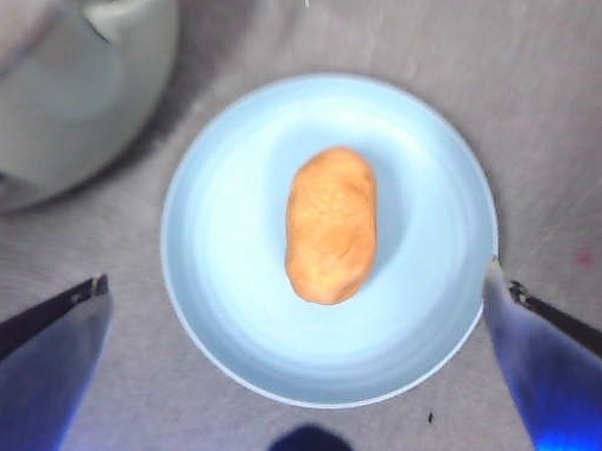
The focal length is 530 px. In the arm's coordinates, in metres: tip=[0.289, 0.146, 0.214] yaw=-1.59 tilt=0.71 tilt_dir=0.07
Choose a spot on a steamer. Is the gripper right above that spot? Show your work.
Steamer: pixel (92, 81)
Where the gripper would land: (322, 339)
Error right in the image ~ -0.118 m
Error up in the image ~ 0.125 m
Image right, in the arm's axes = (cos(yaw), sin(yaw)) = (cos(-1.59), sin(-1.59)) = (-0.019, -1.000)
Image up, in the arm's axes = (-sin(yaw), cos(yaw)) = (1.000, -0.019)
Move = error right * image right + error up * image up = -0.118 * (-0.019, -1.000) + 0.125 * (1.000, -0.019) = (0.127, 0.116) m
Target = tip + move = (0.289, 0.146) + (0.127, 0.116) = (0.416, 0.262) m
Distance to move = sqrt(0.127**2 + 0.116**2) = 0.172 m
Lined up (within 0.02 m)? 0.172 >= 0.02, so no
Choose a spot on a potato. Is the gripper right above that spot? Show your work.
Potato: pixel (330, 222)
Where the gripper would land: (322, 339)
Error right in the image ~ 0.006 m
Error up in the image ~ 0.056 m
Image right, in the arm's axes = (cos(yaw), sin(yaw)) = (cos(-1.59), sin(-1.59)) = (-0.019, -1.000)
Image up, in the arm's axes = (-sin(yaw), cos(yaw)) = (1.000, -0.019)
Move = error right * image right + error up * image up = 0.006 * (-0.019, -1.000) + 0.056 * (1.000, -0.019) = (0.056, -0.007) m
Target = tip + move = (0.289, 0.146) + (0.056, -0.007) = (0.345, 0.139) m
Distance to move = sqrt(0.056**2 + (-0.007)**2) = 0.056 m
Lined up (within 0.02 m)? 0.056 >= 0.02, so no
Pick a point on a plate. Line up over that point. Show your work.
Plate: pixel (221, 258)
Where the gripper would land: (322, 339)
Error right in the image ~ -0.064 m
Error up in the image ~ 0.049 m
Image right, in the arm's axes = (cos(yaw), sin(yaw)) = (cos(-1.59), sin(-1.59)) = (-0.019, -1.000)
Image up, in the arm's axes = (-sin(yaw), cos(yaw)) = (1.000, -0.019)
Move = error right * image right + error up * image up = -0.064 * (-0.019, -1.000) + 0.049 * (1.000, -0.019) = (0.050, 0.063) m
Target = tip + move = (0.289, 0.146) + (0.050, 0.063) = (0.339, 0.209) m
Distance to move = sqrt(0.050**2 + 0.063**2) = 0.080 m
Lined up to begin with (within 0.02 m)? 0.080 >= 0.02, so no
